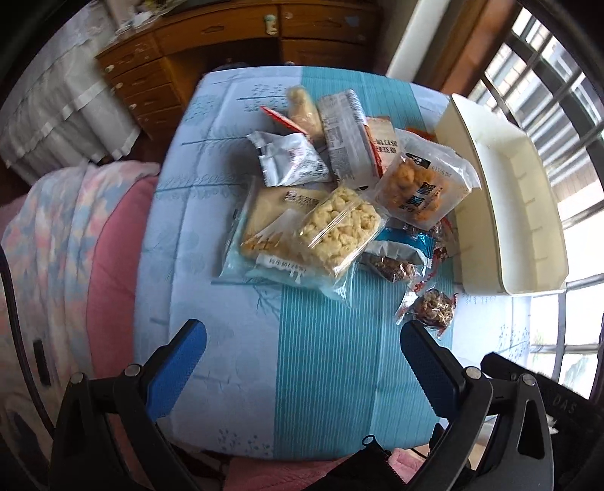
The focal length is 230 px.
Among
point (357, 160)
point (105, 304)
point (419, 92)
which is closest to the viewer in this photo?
point (357, 160)

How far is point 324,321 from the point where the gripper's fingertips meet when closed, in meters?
0.127

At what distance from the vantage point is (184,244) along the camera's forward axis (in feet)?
0.855

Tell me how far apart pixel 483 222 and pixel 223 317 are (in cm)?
34.2

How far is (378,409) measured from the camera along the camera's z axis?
0.746 feet

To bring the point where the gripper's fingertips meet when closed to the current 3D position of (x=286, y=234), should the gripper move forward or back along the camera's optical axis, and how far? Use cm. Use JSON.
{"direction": "forward", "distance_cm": 9.9}

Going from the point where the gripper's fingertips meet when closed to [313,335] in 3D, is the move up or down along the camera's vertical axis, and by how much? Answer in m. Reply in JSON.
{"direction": "down", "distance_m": 0.053}

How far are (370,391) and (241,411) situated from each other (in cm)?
15.4

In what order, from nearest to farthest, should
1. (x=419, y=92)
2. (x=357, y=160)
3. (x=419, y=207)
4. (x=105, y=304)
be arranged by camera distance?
(x=419, y=207), (x=357, y=160), (x=419, y=92), (x=105, y=304)

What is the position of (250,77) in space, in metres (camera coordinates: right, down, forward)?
(-0.092, -0.334, 0.332)

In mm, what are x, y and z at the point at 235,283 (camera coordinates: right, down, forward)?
(-73, 31, 253)

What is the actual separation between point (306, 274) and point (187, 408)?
223mm

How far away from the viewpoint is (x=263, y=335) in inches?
9.56

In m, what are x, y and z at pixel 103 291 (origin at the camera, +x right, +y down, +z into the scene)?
(-0.479, 0.084, 0.408)

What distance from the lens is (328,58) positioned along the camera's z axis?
640mm

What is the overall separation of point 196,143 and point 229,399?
0.350 m

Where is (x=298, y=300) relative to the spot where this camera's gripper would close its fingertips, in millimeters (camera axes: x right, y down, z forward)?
(-1, 14, 123)

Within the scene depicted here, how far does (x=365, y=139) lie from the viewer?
0.812ft

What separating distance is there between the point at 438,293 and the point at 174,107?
1268 mm

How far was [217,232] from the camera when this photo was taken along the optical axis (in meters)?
0.266

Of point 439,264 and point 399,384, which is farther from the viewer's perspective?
point 439,264

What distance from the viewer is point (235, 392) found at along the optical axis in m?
0.226

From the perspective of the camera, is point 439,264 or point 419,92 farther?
point 419,92

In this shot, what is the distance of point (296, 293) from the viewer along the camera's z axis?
0.834 ft

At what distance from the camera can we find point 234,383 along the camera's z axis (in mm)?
229

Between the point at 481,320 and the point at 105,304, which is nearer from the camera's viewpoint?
the point at 481,320

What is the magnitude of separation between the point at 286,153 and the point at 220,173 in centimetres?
11.6
